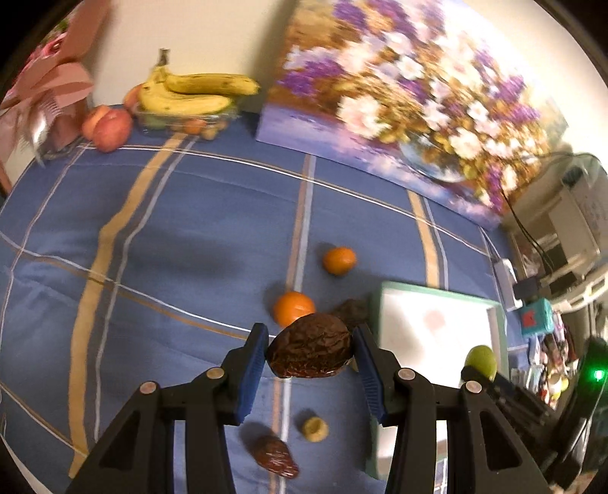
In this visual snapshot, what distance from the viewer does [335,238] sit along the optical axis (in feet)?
0.96

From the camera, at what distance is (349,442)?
0.20 meters

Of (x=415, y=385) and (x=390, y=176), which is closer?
(x=415, y=385)

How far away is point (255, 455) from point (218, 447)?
159 mm

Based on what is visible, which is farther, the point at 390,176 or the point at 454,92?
the point at 390,176

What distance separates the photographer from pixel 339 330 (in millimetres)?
113

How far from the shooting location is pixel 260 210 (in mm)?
278

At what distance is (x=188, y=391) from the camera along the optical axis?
0.07 meters

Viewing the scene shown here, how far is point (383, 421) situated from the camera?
0.07 m

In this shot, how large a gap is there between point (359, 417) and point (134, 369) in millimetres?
236

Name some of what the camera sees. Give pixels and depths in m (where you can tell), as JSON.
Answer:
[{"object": "teal box", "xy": [536, 315]}, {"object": "blue checked cloth", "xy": [171, 236], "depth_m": 0.230}, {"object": "floral painting", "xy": [410, 99], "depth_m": 0.265}, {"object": "pink ribboned gift box", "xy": [49, 103]}, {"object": "wrinkled dark brown fruit", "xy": [309, 347], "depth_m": 0.109}]

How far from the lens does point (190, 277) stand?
220 millimetres

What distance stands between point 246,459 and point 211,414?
17.6 centimetres

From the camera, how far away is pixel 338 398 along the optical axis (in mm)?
215

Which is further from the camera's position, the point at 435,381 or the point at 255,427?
the point at 435,381

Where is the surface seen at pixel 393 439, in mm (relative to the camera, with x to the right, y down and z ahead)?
(101, 201, 205)

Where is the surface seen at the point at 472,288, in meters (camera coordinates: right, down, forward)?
(0.298, 0.039, 0.344)

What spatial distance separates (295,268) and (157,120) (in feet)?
1.08
